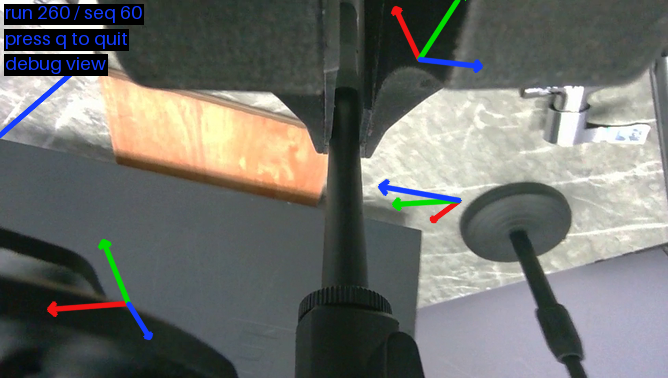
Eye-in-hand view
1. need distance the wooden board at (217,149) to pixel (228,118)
0.038 m
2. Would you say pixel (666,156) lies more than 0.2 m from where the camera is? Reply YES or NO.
YES
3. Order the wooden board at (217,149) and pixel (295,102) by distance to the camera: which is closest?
pixel (295,102)
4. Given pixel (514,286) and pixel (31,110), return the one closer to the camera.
pixel (31,110)
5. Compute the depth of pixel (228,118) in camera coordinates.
0.316 m
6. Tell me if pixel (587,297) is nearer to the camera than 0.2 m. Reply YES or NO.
NO
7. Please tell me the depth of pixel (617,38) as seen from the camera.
0.031 m
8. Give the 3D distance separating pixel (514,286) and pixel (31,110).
0.615 m
